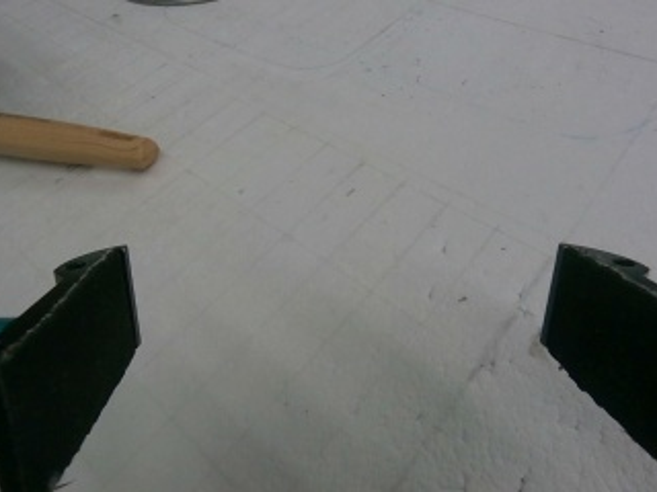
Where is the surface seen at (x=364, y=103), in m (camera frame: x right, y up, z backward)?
(0.016, 0.065, -0.204)

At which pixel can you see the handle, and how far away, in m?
(42, 140), 0.181 m

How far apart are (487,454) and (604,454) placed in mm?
29

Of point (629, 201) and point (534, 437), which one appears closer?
point (534, 437)

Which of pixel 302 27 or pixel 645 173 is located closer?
pixel 645 173

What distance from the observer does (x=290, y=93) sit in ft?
0.687

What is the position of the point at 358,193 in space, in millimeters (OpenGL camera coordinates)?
(11, 20, -174)

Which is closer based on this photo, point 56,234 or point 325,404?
point 325,404

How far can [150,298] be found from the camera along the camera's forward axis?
0.479ft

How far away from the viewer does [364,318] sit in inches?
5.62

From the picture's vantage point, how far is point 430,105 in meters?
0.203

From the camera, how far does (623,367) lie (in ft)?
0.258

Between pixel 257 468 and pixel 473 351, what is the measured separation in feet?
0.230

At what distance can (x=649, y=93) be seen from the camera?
20.5 centimetres

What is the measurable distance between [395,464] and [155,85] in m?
0.207

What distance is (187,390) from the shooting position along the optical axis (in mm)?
129

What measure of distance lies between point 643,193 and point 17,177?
254 mm

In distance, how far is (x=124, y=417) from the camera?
4.87 inches
